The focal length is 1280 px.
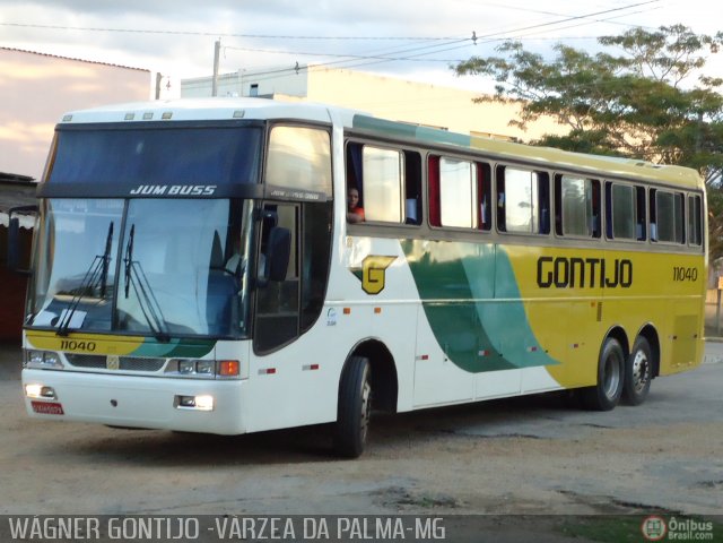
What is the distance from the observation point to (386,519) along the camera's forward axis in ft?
28.8

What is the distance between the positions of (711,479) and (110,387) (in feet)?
17.1

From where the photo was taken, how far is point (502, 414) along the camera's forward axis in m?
16.3

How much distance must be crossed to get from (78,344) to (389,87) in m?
42.0

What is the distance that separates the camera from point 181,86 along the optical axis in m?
51.7

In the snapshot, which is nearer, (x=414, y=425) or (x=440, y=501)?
(x=440, y=501)

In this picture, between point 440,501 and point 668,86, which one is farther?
point 668,86

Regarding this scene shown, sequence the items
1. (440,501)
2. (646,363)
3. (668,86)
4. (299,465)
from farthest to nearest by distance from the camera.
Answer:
(668,86), (646,363), (299,465), (440,501)

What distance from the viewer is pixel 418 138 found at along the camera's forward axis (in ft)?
42.5

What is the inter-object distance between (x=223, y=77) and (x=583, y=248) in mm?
34524

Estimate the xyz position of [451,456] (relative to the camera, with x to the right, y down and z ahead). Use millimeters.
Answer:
(854, 1756, 12172)

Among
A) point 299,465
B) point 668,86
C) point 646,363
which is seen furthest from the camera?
point 668,86

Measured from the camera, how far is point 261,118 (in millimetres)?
10961

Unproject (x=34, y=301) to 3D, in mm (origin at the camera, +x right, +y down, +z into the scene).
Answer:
(-2888, 264, 11305)

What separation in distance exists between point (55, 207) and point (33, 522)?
368cm

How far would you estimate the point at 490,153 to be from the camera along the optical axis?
14.3 metres

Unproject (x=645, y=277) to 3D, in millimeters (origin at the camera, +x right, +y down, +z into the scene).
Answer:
(3943, 86, 17766)

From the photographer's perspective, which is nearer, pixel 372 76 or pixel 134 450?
pixel 134 450

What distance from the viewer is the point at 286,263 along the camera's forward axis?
421 inches

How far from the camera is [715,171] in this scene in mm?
34938

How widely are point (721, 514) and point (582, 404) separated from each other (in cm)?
756

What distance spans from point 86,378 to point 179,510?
2.27m

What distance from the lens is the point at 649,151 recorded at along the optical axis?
3588 centimetres
